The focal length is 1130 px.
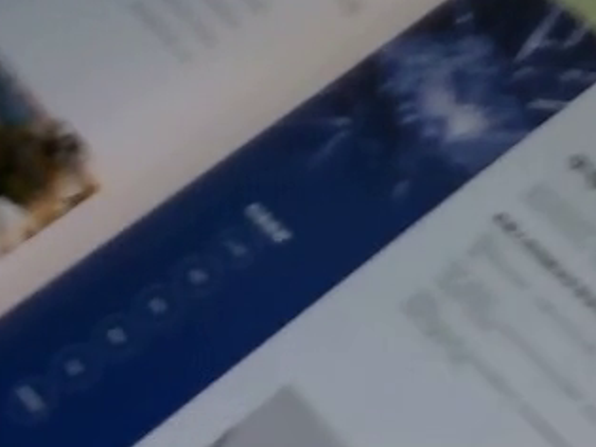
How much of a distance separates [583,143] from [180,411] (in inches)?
7.17

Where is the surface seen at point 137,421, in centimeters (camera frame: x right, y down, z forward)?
(-5.5, 6.8, 39.1)

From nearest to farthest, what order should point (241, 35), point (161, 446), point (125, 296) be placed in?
point (161, 446), point (125, 296), point (241, 35)

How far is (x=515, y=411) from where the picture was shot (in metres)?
0.378

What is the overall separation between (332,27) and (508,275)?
0.409ft

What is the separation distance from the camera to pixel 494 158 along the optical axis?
431 millimetres

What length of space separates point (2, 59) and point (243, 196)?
4.13 inches

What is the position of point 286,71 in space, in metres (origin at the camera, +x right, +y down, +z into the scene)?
(-0.004, -0.060, 0.448)

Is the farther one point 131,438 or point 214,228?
point 214,228

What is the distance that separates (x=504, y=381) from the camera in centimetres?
38.4

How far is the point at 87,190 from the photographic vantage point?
0.426 meters

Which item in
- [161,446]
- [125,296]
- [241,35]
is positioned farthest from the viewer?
[241,35]

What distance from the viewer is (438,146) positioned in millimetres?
436

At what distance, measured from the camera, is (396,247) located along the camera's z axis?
415mm

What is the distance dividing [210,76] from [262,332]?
10.4 cm

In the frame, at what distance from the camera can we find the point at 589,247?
0.408 metres

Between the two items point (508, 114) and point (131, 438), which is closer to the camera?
point (131, 438)

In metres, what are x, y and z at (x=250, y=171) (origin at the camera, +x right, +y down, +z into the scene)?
(-0.018, -0.020, 0.437)

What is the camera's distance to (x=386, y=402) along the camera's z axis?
38.5cm

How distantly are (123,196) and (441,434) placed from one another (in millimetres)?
148

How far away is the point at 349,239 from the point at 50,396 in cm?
11.9

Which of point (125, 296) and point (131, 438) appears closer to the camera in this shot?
point (131, 438)

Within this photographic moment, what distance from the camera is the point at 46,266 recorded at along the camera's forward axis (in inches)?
16.71
